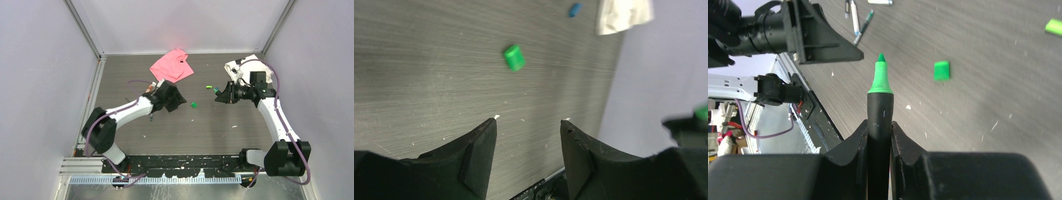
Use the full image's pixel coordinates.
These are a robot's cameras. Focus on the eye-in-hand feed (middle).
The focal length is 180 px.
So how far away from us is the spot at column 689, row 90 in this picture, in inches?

21.4 inches or so.

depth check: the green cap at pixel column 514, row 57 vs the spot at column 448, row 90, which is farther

The green cap at pixel column 514, row 57, it's more distant.

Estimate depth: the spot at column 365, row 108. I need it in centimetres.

It's 16.4 centimetres away.

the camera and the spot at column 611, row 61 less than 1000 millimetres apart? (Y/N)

Y

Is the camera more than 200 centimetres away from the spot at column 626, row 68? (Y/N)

N

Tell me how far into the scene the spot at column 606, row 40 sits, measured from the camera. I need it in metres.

The camera is 0.523 metres from the spot at column 606, row 40.

